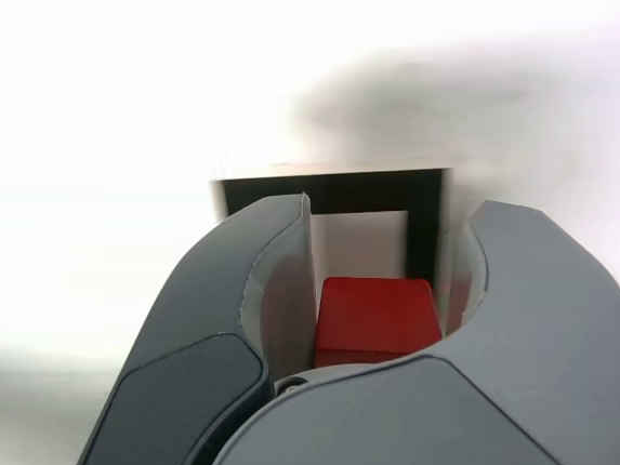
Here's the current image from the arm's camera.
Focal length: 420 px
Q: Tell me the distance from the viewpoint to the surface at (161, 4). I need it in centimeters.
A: about 15.2 centimeters
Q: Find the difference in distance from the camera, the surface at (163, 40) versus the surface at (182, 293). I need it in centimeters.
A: about 7.3 centimeters
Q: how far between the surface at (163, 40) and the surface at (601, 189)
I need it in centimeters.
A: about 18.4 centimeters
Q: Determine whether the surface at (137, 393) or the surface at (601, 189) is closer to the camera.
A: the surface at (137, 393)
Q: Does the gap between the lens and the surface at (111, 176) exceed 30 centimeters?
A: no
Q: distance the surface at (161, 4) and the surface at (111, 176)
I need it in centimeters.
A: about 7.3 centimeters
